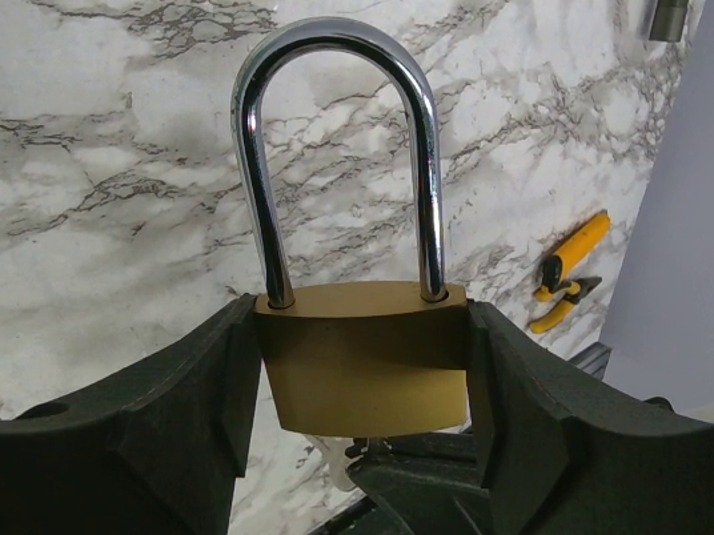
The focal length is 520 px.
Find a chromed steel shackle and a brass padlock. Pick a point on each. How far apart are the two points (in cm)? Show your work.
Chromed steel shackle: pixel (320, 33), depth: about 11.3 cm
Brass padlock: pixel (364, 358), depth: about 14.1 cm
Gap across the image: about 7.7 cm
Depth gap = 14.1 - 11.3 = 2.8 cm
Total distance = sqrt(gap across the image^2 + depth gap^2) = sqrt(7.7^2 + 2.8^2) = 8.2 cm
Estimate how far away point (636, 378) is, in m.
0.762
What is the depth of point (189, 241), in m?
0.255
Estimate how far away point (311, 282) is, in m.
0.321
